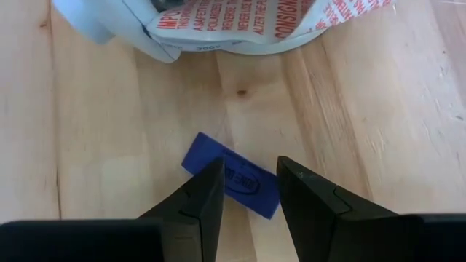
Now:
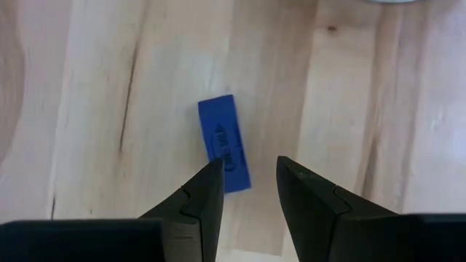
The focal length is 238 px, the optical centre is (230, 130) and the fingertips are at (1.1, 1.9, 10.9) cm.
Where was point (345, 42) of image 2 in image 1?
[260, 101]
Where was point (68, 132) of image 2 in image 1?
out of view
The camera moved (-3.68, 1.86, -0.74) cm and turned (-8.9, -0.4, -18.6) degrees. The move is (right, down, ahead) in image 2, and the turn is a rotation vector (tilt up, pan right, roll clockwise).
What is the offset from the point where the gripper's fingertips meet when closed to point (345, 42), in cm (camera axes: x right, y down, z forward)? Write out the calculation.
In image 1: (260, 101)
Lens distortion: small
Without the rotation = (260, 101) rotated by (8.9, 0.4, 18.6) degrees = (277, 75)
Shift in x = 277 − 345 = -68 px
Pixels from centre = 277 − 230 = 47 px
Depth = (focal length × move right − pixels from centre × move ahead) / shift = (238 × (-3.68) − 47 × (-0.74)) / (-68) = (-875.84 − (-34.78)) / (-68) = -841.06 / (-68) = 12.4 cm
Right of the camera = (x − centre x) × depth / focal length = (345 − 230) × 12.4 / 238 = 6.0 cm
Down from the camera = (y − centre y) × depth / focal length = (42 − 130) × 12.4 / 238 = -4.6 cm
From the fingertips = (right, down, depth) − fingertips = (6.0, -4.6, 12.4) − (1.1, 1.9, 10.9) = (4.9, -6.5, 1.5) cm
Between the fingers? no
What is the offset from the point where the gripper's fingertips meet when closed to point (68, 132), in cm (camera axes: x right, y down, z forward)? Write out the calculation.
In image 1: out of view, so can't triangulate
Estimated depth ≈ 12.8 cm
Right of the camera = (x − centre x) × depth / focal length = (68 − 230) × 12.8 / 238 = -8.7 cm
Down from the camera = (y − centre y) × depth / focal length = (132 − 130) × 12.8 / 238 = 0.1 cm
From the fingertips = (right, down, depth) − fingertips = (-8.7, 0.1, 12.8) − (1.1, 1.9, 10.9) = (-9.8, -1.8, 1.9) cm
Between the fingers? no
